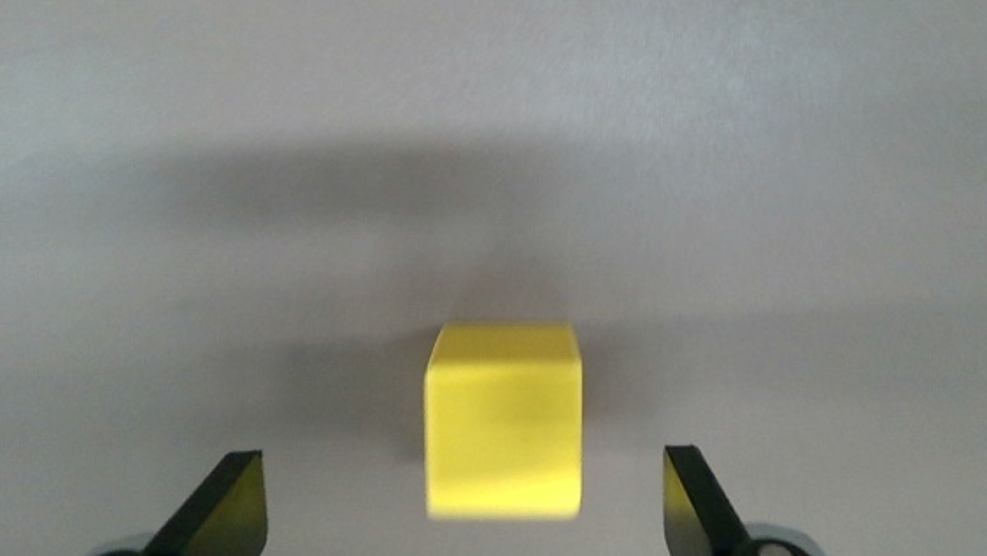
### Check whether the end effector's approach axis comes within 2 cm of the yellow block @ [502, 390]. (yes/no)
yes

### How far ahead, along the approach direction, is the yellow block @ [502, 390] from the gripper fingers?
Measured along the approach axis, the fingertips are short of the yellow block @ [502, 390] by 0.040 m.

